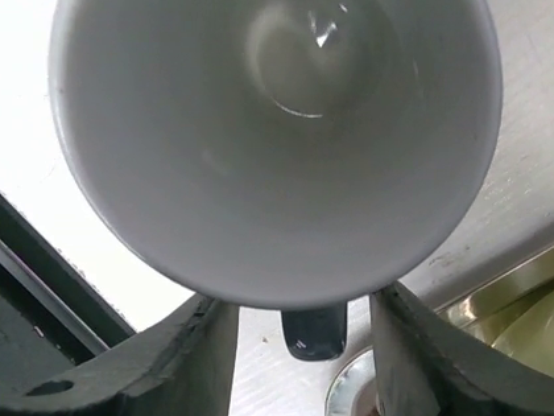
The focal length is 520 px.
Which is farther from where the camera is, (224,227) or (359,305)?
(359,305)

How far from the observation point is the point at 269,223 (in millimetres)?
95

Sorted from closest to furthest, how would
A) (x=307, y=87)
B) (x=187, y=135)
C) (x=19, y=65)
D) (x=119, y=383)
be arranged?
(x=119, y=383) → (x=187, y=135) → (x=307, y=87) → (x=19, y=65)

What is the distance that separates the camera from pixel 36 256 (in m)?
0.205

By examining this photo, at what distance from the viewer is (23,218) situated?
0.197 metres

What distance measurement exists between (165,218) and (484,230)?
0.119 m

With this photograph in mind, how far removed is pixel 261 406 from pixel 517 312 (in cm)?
10.8

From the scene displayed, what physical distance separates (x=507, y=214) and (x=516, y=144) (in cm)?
2.4

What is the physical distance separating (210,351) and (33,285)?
0.132 m

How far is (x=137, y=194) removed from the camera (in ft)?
0.294

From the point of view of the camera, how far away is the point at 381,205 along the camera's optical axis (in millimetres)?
90

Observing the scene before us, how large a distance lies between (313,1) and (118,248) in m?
0.113

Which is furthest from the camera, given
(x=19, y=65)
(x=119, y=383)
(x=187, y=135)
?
(x=19, y=65)

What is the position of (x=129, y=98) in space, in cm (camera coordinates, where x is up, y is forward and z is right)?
(1.9, 9.1, -2.5)

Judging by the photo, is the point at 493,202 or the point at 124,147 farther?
the point at 493,202

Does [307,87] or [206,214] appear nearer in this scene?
[206,214]

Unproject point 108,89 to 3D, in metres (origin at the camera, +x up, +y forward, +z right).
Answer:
(0.019, 0.087, -0.028)

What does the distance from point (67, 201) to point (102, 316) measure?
1.99 inches

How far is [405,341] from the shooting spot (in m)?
0.097

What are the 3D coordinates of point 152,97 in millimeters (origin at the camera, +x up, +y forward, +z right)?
(20, 95, -22)

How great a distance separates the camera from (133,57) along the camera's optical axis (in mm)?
90

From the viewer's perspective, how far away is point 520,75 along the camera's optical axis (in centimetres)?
15.1

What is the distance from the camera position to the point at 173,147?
0.096 m
